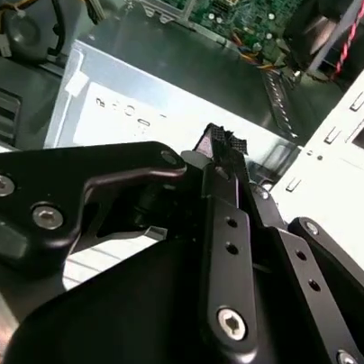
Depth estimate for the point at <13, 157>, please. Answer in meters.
About 0.084 m
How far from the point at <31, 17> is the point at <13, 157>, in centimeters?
About 29.9 cm
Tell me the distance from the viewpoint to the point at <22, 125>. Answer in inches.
About 10.3 in
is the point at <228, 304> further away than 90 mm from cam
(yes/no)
No
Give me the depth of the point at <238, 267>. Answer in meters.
About 0.078 m
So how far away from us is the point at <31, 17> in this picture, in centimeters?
About 32.5 cm
